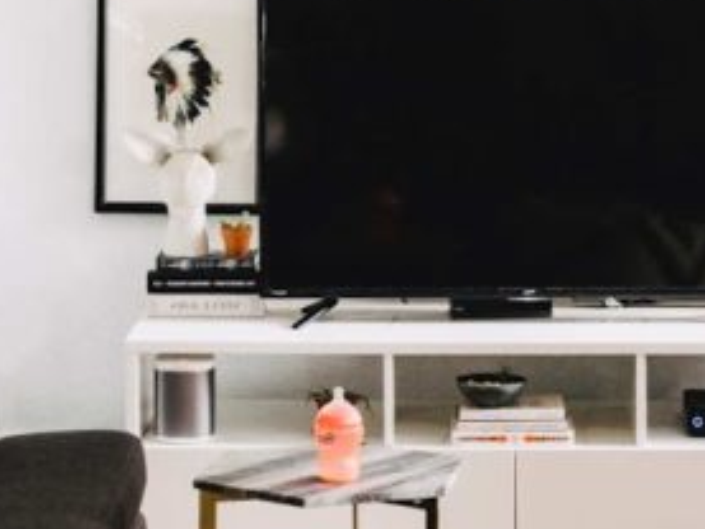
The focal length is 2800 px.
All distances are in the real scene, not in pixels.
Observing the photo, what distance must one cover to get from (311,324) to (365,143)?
364 millimetres

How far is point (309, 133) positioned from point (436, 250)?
335mm

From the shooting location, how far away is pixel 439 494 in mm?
3849

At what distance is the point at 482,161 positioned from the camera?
17.6ft

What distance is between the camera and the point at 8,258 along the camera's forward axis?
579 cm

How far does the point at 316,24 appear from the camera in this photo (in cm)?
535

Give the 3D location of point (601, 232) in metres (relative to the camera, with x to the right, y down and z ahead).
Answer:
(0.48, -0.06, 5.39)

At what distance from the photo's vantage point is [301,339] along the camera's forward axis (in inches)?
206

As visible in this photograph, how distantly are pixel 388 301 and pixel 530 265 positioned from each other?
1.02ft

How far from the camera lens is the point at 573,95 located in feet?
17.5

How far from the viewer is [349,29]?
5.36m

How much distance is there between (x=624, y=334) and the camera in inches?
207

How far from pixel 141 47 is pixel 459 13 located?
73 cm

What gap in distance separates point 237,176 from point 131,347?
644 mm

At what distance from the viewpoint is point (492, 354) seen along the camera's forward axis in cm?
546

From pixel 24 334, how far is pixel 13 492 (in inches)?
70.0

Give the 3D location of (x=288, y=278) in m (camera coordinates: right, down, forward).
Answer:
(-0.12, 0.03, 5.40)

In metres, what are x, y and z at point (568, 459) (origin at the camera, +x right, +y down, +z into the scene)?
(0.40, 0.36, 5.19)
